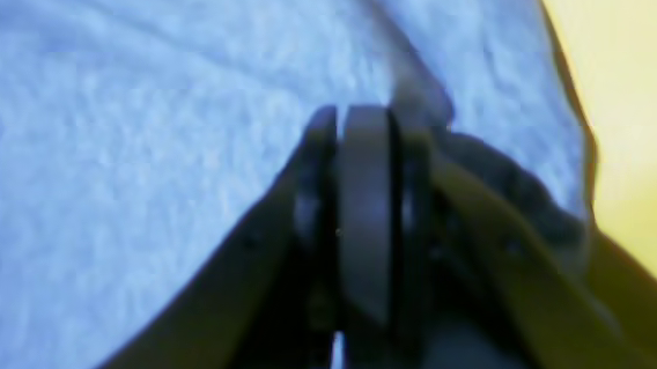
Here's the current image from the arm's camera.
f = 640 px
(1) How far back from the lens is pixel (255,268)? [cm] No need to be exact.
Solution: approximately 8cm
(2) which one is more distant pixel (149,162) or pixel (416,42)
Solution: pixel (149,162)
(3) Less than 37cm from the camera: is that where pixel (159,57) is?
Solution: yes
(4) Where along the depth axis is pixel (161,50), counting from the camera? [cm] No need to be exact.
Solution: approximately 17cm
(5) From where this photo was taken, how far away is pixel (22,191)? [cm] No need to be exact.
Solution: approximately 19cm
